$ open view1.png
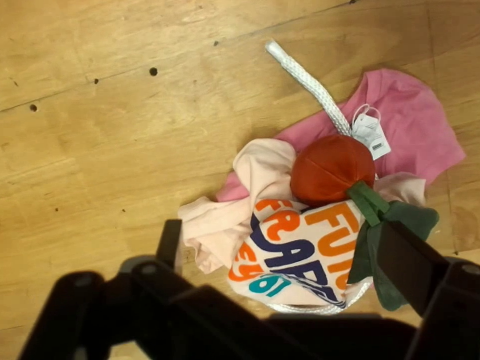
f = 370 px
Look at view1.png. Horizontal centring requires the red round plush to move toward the left.
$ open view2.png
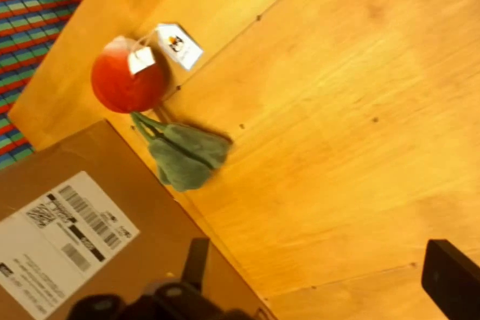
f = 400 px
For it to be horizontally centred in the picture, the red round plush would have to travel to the right.
